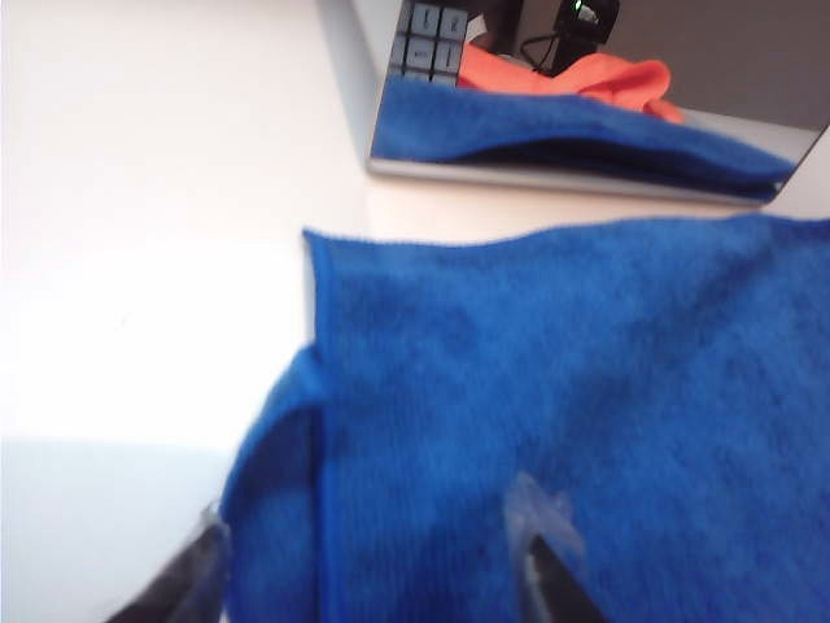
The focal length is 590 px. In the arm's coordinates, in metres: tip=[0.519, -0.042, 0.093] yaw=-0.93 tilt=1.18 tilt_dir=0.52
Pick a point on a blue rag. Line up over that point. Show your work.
Blue rag: at (428, 122)
Spot straight below the gripper: (333, 593)
Offset right in the image ~ 0.013 m
Offset up in the image ~ 0.144 m
Image right, in the arm's axes = (cos(yaw), sin(yaw)) = (cos(-0.93), sin(-0.93)) = (0.598, -0.802)
Image up, in the arm's axes = (-sin(yaw), cos(yaw)) = (0.802, 0.598)
Move = offset right * image right + offset up * image up = 0.013 * (0.598, -0.802) + 0.144 * (0.802, 0.598) = (0.123, 0.076) m
Goal = tip + move = (0.519, -0.042) + (0.123, 0.076) = (0.642, 0.034) m
Distance to move = sqrt(0.123**2 + 0.076**2) = 0.145 m
Lined up before the move (within 0.02 m)? 0.145 >= 0.02, so no
